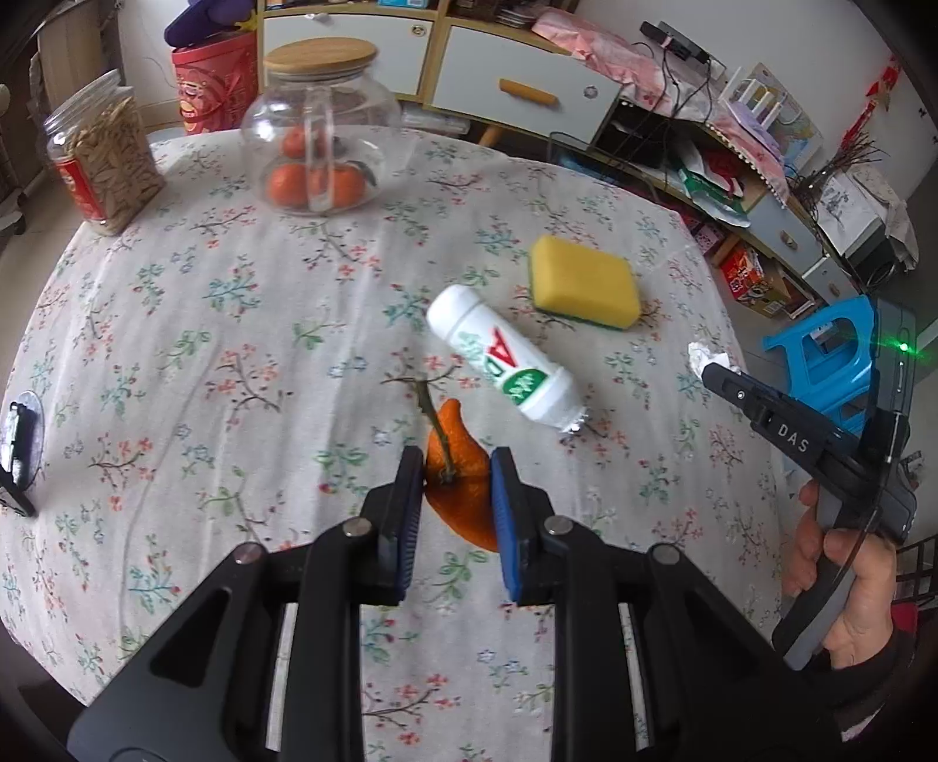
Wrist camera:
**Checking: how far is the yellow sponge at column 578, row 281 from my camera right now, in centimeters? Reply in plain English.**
The depth of the yellow sponge at column 578, row 281 is 25.0 centimeters.

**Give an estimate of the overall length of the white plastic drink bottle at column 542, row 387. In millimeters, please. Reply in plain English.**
The object referred to as the white plastic drink bottle at column 542, row 387 is roughly 116 millimeters long.

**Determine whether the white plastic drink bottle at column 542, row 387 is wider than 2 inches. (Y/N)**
N

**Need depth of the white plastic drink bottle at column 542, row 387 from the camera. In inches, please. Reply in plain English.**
Measured from the camera, the white plastic drink bottle at column 542, row 387 is 7.9 inches away.

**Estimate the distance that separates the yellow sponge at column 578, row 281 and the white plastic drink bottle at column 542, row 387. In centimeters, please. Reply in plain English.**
The yellow sponge at column 578, row 281 and the white plastic drink bottle at column 542, row 387 sit about 9.9 centimeters from each other.

